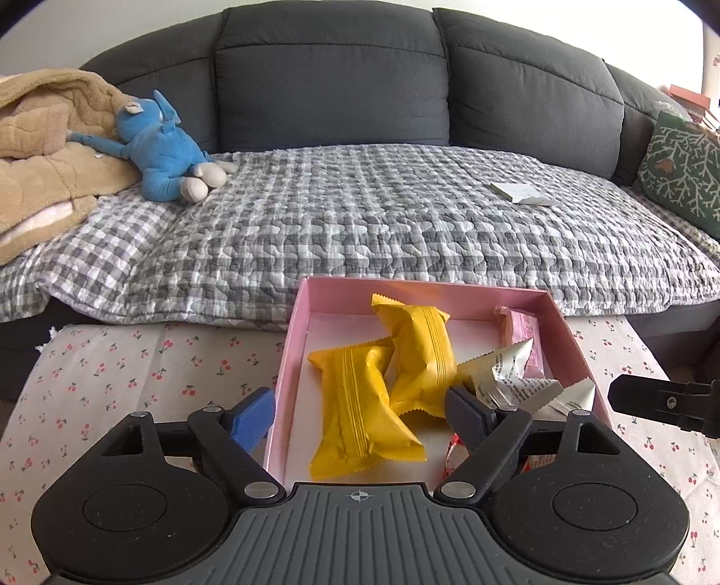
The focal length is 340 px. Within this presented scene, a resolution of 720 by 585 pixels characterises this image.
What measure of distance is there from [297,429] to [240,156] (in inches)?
24.07

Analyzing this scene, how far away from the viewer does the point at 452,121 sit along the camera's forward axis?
2.435 ft

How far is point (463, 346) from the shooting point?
1.031 ft

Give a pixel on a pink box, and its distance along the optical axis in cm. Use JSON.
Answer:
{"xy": [423, 286], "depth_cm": 31.5}

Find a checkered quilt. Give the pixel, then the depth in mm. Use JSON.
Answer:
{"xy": [383, 216], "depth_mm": 392}

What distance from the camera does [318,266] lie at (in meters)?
0.348

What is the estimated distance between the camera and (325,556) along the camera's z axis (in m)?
0.044

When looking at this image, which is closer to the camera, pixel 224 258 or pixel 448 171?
pixel 224 258

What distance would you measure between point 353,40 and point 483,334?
74.2 centimetres

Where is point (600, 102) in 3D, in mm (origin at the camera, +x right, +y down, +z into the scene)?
(710, -620, 659)

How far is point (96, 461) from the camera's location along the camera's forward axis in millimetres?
58

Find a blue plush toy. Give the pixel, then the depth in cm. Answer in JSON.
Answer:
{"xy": [162, 153], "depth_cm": 49.4}

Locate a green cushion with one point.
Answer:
[680,171]

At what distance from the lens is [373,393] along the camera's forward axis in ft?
0.709

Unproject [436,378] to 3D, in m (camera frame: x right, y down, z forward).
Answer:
(0.055, 0.049, 0.239)

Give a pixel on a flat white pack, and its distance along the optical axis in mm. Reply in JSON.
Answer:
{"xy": [518, 192], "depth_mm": 451}

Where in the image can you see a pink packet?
(522,333)

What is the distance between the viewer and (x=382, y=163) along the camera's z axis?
1.935 feet

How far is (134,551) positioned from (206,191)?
1.874 ft

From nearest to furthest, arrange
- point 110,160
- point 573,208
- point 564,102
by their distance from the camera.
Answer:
point 573,208 < point 110,160 < point 564,102

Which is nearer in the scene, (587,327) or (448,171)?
(587,327)

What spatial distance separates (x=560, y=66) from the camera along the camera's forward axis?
0.625 metres

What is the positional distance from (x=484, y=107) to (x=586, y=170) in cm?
36.3
